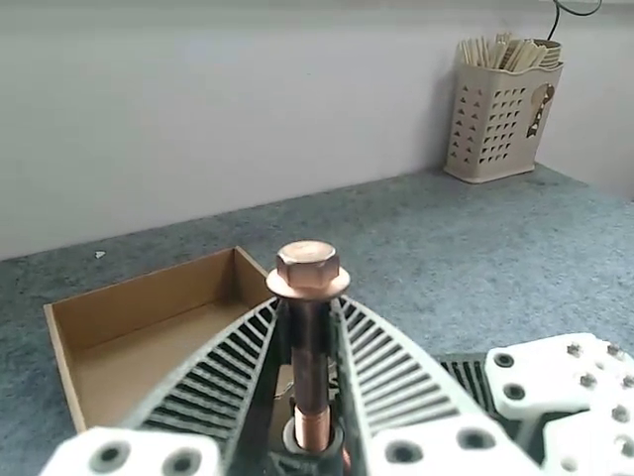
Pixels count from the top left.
the spot at [404, 381] depth value	92 millimeters.
estimated depth of the spot at [554, 380]	122 millimeters.
real distance the spot at [279, 274] to the spot at [290, 131]	449 millimeters.
nearest to cam (the spot at [279, 274]|the spot at [374, 85])	The spot at [279, 274].
